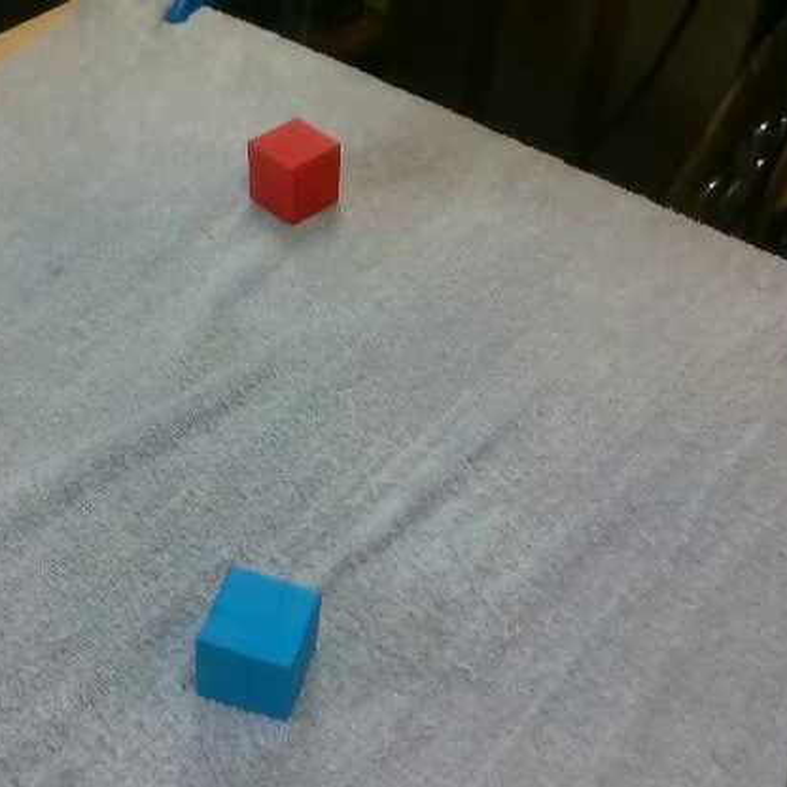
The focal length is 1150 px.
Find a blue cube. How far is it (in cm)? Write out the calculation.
Position in the image: (258, 642)
Edges: (236, 706), (276, 578)
Size in pixels = √((276 − 236)² + (706 − 578)²) = 134 px
Physical size ≈ 5.0 cm
Distance = focal length × physical size ÷ size in pixels = 1150 × 5.0 ÷ 134 = 42.9 cm
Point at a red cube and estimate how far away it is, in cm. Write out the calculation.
Position in the image: (294, 169)
Edges: (248, 171), (341, 171)
Size in pixels = 341 − 248 = 93 px
Physical size ≈ 5.0 cm
Distance = focal length × physical size ÷ size in pixels = 1150 × 5.0 ÷ 93 = 61.8 cm
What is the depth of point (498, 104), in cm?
141.4
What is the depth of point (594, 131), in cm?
135.5
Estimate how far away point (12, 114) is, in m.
0.680
